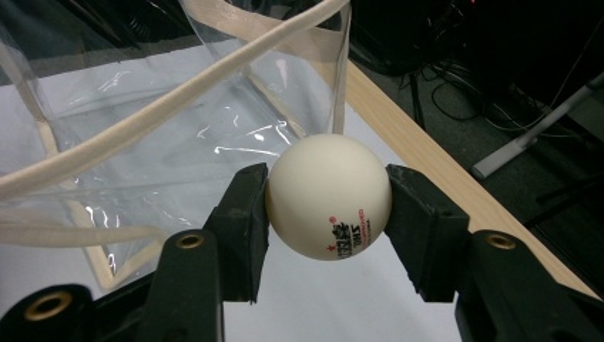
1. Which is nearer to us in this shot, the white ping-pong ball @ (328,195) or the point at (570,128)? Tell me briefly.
That's the white ping-pong ball @ (328,195).
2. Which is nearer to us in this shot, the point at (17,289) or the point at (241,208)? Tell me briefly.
That's the point at (241,208).
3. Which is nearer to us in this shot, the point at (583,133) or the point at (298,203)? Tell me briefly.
That's the point at (298,203).
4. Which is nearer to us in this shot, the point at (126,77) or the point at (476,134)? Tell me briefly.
That's the point at (126,77).
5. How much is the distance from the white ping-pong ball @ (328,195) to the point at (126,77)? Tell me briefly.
roughly 395 millimeters
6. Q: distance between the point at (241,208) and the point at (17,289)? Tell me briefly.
I'd say 274 millimeters.
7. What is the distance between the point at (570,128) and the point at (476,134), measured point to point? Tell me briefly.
Around 432 millimeters, point to point.
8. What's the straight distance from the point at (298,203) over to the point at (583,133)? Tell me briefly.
Looks like 1905 millimeters.
